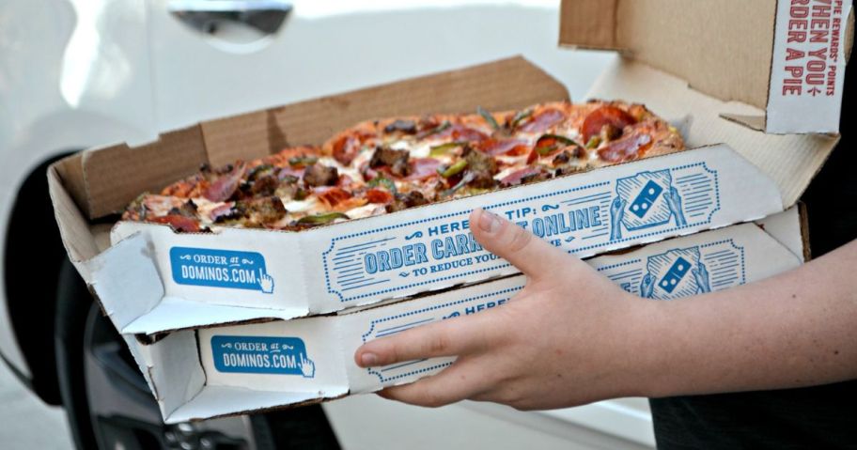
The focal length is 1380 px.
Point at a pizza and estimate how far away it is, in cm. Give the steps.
Position in the image: (408, 164)
Edge pixels: (122, 217), (667, 123)
Size in pixels = √((667 - 122)² + (217 - 123)²) = 553 px
Actual size ≈ 34.5 cm
Distance from the camera = focal length · actual size / size in pixels = 1380 · 34.5 / 553 = 86.1 cm
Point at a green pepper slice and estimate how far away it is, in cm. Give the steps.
Position in the image: (321, 218)
Edge pixels: (298, 222), (350, 217)
Size in pixels = √((350 - 298)² + (222 - 217)²) = 52 px
Actual size ≈ 2.9 cm
Distance from the camera = focal length · actual size / size in pixels = 1380 · 2.9 / 52 = 77.0 cm
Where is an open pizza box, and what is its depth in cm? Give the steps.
Position in the image: (336, 339)
Edge pixels: (153, 386), (802, 236)
Size in pixels = √((802 - 153)² + (386 - 236)²) = 666 px
Actual size ≈ 33.8 cm
Distance from the camera = focal length · actual size / size in pixels = 1380 · 33.8 / 666 = 70.0 cm
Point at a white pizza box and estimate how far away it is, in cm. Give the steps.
Position in the image: (319, 251)
Edge pixels: (70, 245), (837, 138)
Size in pixels = √((837 - 70)² + (245 - 138)²) = 774 px
Actual size ≈ 38.9 cm
Distance from the camera = focal length · actual size / size in pixels = 1380 · 38.9 / 774 = 69.4 cm
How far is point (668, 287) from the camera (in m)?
0.706
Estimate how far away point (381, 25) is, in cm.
115.0
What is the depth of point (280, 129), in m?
0.922
